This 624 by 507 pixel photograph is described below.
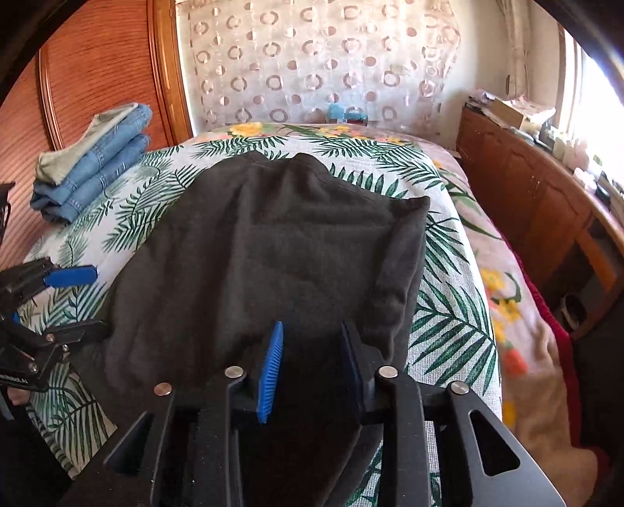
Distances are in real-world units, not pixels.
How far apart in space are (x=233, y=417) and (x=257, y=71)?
86.22 inches

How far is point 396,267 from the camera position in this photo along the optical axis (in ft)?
0.419

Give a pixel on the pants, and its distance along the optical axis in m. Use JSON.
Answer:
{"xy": [273, 254], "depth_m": 0.140}

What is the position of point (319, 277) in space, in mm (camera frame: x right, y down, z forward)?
(5, 4, 130)

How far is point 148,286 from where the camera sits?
0.427ft

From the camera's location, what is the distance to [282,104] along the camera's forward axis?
166.3cm

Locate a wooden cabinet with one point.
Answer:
(546, 203)

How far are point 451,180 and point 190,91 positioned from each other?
2.246m

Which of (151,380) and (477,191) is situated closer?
(151,380)

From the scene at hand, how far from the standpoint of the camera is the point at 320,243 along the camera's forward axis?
0.472ft

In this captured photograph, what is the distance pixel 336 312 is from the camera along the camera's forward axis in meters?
0.117

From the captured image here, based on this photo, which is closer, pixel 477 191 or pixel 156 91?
pixel 156 91

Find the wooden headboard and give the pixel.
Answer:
(90, 66)

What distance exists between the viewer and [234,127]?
116.0cm

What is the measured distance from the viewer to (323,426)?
88 millimetres

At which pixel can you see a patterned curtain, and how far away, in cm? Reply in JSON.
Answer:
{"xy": [312, 59], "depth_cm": 134.7}

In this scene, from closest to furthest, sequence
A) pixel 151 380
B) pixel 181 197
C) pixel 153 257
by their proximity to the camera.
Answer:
1. pixel 151 380
2. pixel 153 257
3. pixel 181 197

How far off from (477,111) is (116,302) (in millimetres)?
2092

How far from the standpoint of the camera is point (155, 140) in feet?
3.161

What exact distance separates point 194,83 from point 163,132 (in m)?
1.092

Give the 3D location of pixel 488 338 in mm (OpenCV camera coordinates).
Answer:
(103, 40, 109)
